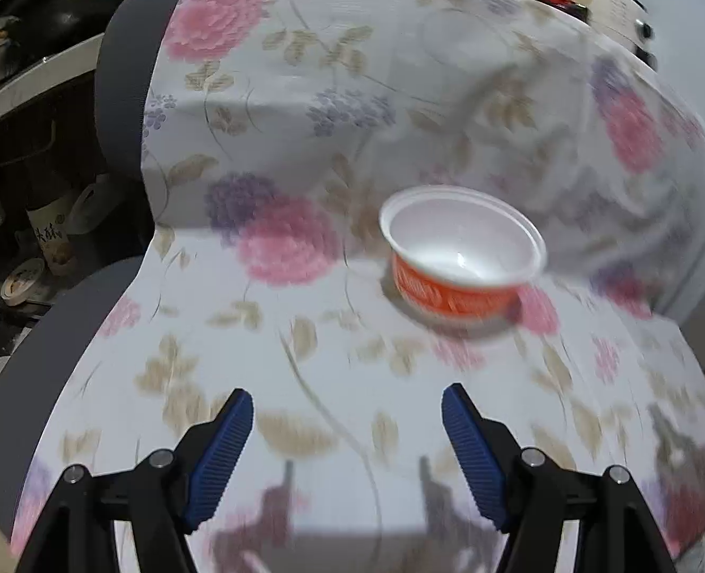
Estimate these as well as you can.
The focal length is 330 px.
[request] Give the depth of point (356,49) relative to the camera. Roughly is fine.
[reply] 24 cm
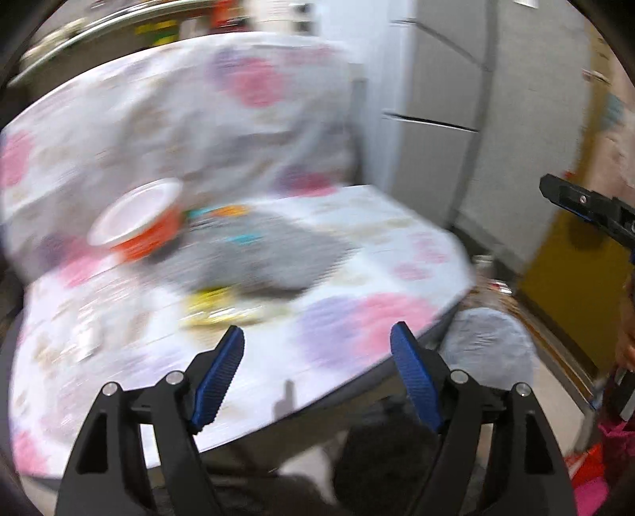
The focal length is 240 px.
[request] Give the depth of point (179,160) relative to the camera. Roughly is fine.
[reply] 34 cm
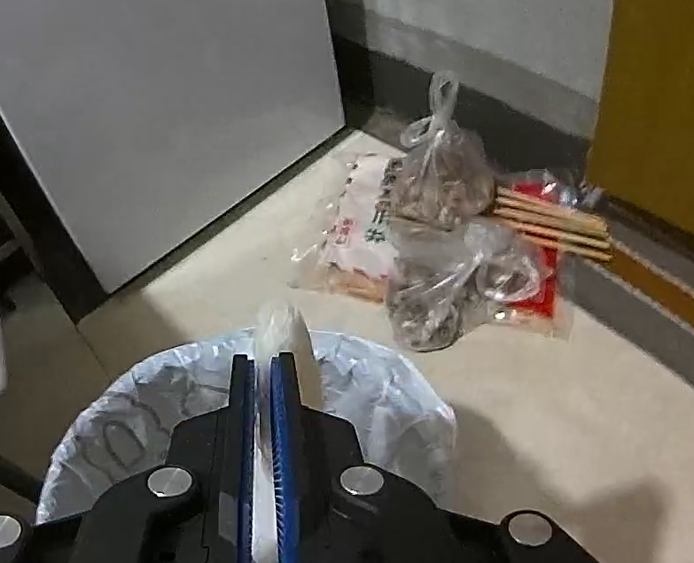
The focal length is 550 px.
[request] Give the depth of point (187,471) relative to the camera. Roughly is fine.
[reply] 8 cm
